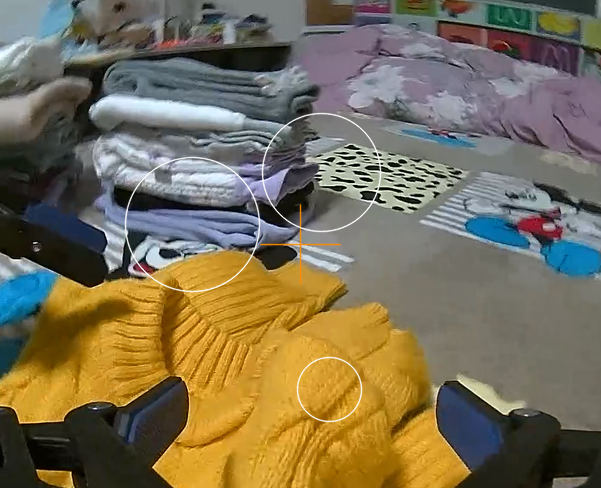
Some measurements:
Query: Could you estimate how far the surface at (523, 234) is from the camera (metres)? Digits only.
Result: 0.541
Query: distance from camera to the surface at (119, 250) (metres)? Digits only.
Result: 0.475
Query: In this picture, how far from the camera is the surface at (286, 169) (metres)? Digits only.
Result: 0.488
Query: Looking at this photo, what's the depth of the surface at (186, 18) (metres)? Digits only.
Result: 2.108
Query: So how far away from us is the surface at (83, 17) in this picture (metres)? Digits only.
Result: 1.598
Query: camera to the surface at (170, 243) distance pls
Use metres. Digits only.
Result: 0.490
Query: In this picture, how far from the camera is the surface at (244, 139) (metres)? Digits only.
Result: 0.464
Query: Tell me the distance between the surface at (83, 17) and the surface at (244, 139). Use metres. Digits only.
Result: 1.633
